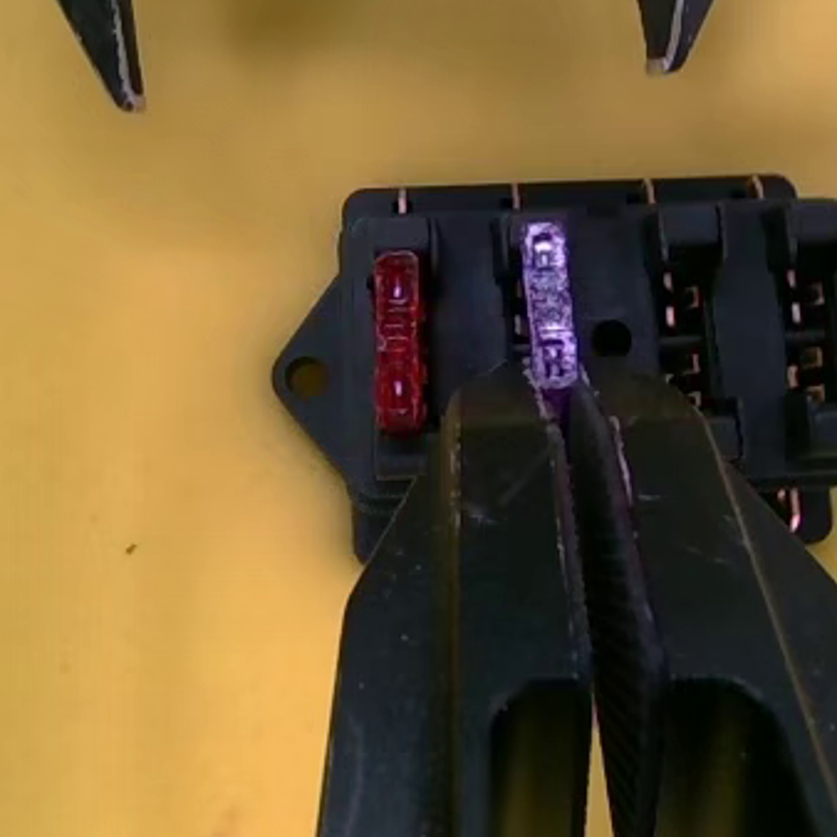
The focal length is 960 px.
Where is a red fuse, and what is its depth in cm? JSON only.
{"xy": [399, 293], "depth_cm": 11.4}
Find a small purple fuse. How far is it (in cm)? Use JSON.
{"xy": [548, 293], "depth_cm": 11.4}
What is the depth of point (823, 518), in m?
0.13
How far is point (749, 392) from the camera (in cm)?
11.5
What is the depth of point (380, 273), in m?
0.12
